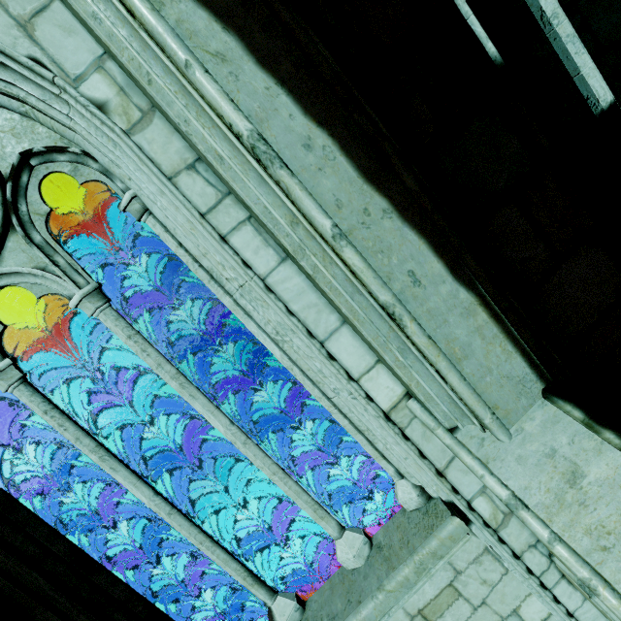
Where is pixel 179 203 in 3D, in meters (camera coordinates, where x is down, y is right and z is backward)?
(-0.68, -0.83, -1.97)

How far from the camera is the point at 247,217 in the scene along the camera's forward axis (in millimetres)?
2029

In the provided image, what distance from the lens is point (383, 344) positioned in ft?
6.41

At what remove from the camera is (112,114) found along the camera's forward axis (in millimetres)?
1856

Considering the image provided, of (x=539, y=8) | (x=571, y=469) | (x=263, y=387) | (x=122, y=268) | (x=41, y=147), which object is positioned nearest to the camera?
(x=571, y=469)

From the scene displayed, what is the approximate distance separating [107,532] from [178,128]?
340cm

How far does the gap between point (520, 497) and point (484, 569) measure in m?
1.61

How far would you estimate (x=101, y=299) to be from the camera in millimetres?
2293

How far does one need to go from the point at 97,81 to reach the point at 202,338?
5.91 metres

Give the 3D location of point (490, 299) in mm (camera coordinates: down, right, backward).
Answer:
(-66, 1065, -1837)

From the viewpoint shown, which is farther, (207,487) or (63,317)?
(63,317)

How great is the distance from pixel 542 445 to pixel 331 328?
4.72 feet

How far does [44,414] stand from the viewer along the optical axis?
2.30m

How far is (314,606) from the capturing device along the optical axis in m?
2.70

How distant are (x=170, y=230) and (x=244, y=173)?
0.88 meters

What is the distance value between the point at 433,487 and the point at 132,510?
109 inches

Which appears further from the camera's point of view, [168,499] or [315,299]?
[168,499]

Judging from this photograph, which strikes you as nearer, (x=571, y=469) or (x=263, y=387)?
(x=571, y=469)

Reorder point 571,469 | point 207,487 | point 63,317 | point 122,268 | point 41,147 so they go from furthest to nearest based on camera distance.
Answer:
point 122,268 → point 63,317 → point 207,487 → point 41,147 → point 571,469

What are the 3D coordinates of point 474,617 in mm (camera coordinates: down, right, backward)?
(2747, 1471, -2777)

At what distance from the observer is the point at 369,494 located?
437 inches

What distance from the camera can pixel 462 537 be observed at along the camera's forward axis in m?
2.40

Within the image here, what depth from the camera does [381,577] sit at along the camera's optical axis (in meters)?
2.45
